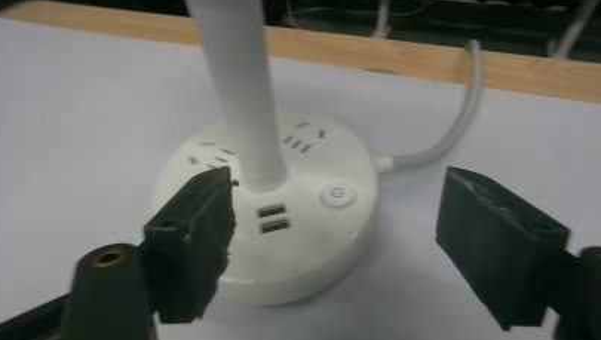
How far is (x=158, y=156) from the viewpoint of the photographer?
22.5cm

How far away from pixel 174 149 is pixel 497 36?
1.881 metres

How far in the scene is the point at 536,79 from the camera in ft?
0.958

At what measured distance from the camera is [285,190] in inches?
6.32

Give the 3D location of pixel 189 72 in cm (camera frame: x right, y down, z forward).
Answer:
(-10.2, -9.0, 29.6)

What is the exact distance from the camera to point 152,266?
0.068m

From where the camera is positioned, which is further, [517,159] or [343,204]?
[517,159]

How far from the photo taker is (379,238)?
0.174m

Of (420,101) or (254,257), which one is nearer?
(254,257)

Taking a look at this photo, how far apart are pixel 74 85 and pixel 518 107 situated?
0.373 metres

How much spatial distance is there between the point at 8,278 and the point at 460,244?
21.9 cm

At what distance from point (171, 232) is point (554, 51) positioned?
191.9cm

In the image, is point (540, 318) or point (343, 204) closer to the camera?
point (540, 318)

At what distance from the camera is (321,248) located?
0.458ft

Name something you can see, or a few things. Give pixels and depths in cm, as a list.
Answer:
- round power button (334, 195): 15.6 cm

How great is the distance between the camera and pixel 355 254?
146 millimetres

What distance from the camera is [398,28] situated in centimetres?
171.7

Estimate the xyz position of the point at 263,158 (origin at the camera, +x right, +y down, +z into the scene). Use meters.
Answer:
(-0.017, -0.005, 0.147)
